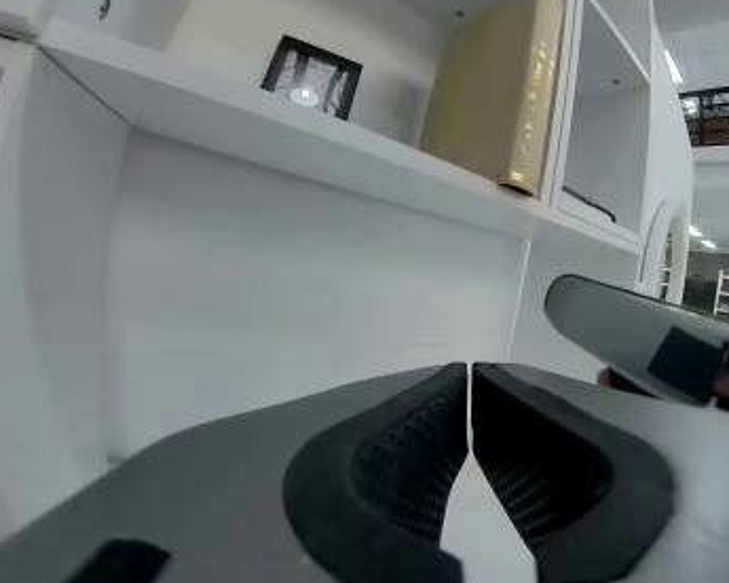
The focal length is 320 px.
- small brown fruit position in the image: not visible
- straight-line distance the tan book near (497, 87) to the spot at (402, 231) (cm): 27.0
